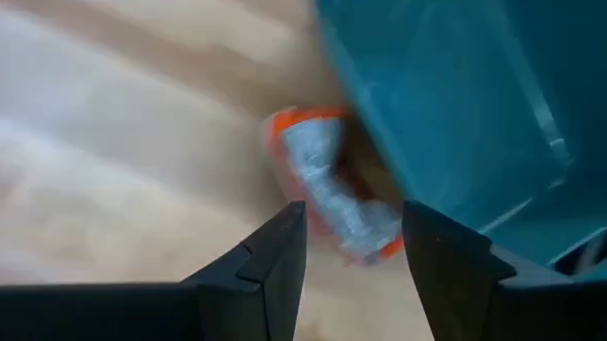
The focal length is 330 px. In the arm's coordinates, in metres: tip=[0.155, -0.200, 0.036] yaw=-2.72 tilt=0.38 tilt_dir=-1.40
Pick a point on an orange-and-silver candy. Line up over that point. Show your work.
Orange-and-silver candy: pixel (327, 181)
Going straight down, the gripper lands at: (348, 203)
Offset right in the image ≈ -0.008 m
Offset up in the image ≈ 0.009 m
Image right, in the arm's axes = (cos(yaw), sin(yaw)) = (cos(-2.72), sin(-2.72)) = (-0.912, -0.409)
Image up, in the arm's axes = (-sin(yaw), cos(yaw)) = (0.409, -0.912)
Move = offset right × image right + offset up × image up = -0.008 × (-0.912, -0.409) + 0.009 × (0.409, -0.912) = (0.011, -0.005) m
Goal = tip + move = (0.155, -0.200) + (0.011, -0.005) = (0.166, -0.205) m
Length of the move = √(0.011² + (-0.005)²) = 0.012 m
Lined up before moving (within 0.02 m)? 0.012 < 0.02, so yes
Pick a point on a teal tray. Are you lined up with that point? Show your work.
Teal tray: pixel (454, 95)
Going straight down, the gripper lands at: (348, 203)
Offset right in the image ≈ 0.057 m
Offset up in the image ≈ 0.050 m
Image right, in the arm's axes = (cos(yaw), sin(yaw)) = (cos(-2.72), sin(-2.72)) = (-0.912, -0.409)
Image up, in the arm's axes = (-sin(yaw), cos(yaw)) = (0.409, -0.912)
Move = offset right × image right + offset up × image up = 0.057 × (-0.912, -0.409) + 0.050 × (0.409, -0.912) = (-0.032, -0.069) m
Goal = tip + move = (0.155, -0.200) + (-0.032, -0.069) = (0.123, -0.269) m
Length of the move = √((-0.032)² + (-0.069)²) = 0.076 m
Lined up (within 0.02 m)? 0.076 ≥ 0.02, so no
